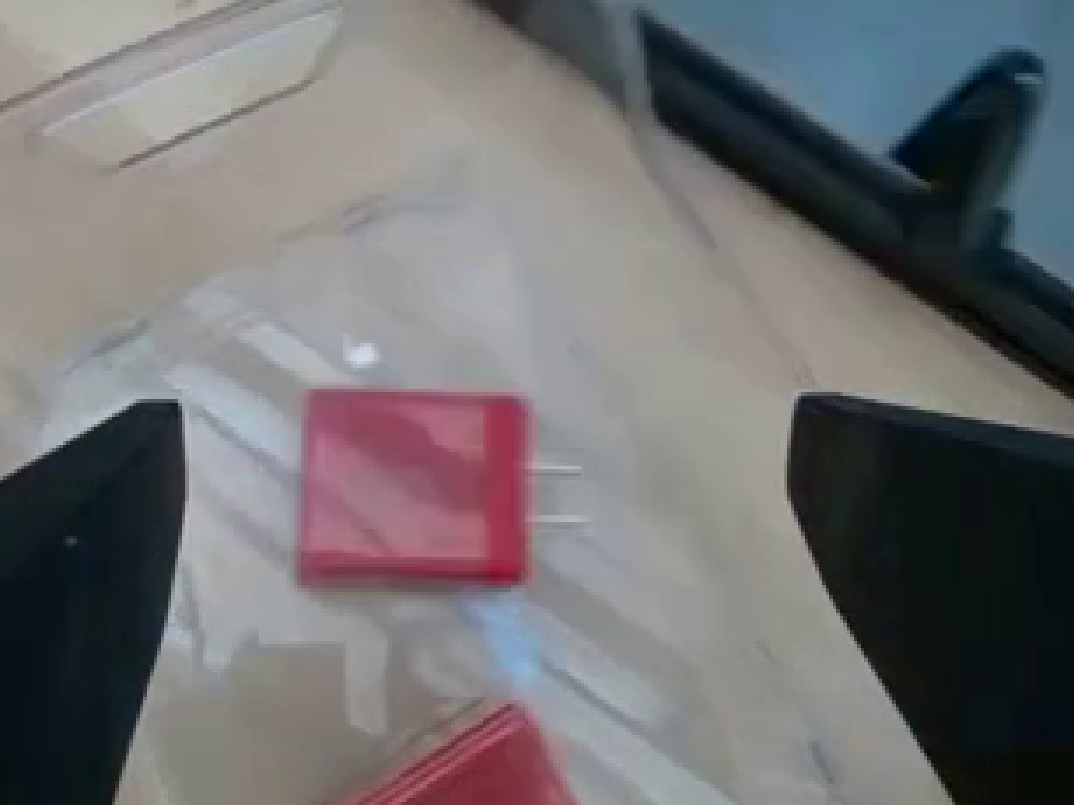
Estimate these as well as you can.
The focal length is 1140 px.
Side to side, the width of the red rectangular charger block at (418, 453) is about 5.5 cm.
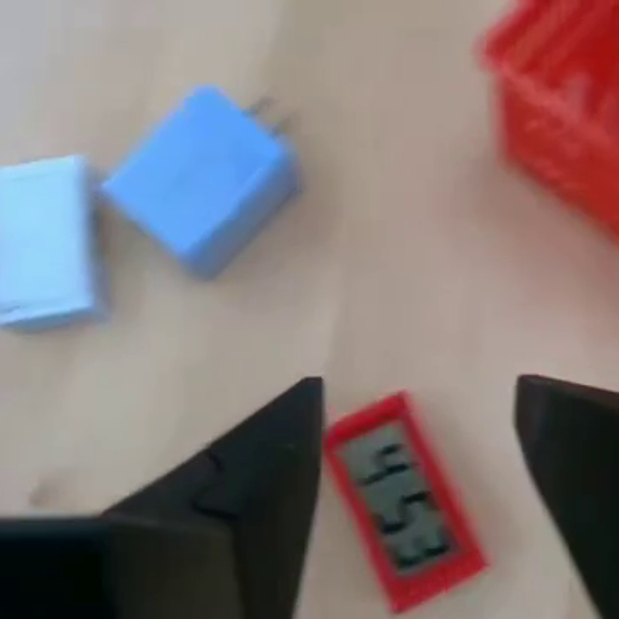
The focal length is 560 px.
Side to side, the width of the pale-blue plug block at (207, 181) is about 5.4 cm.
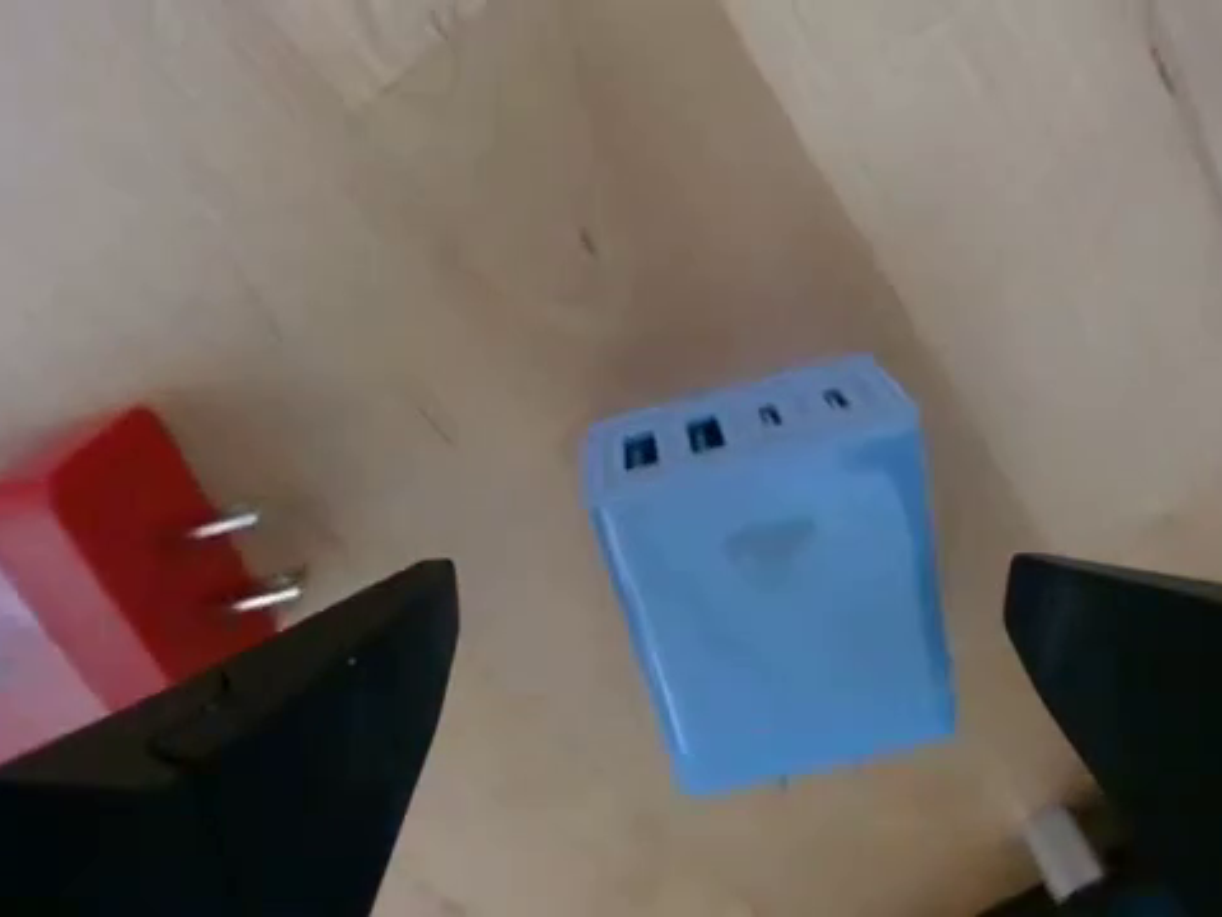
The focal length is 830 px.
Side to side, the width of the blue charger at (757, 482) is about 4.1 cm.
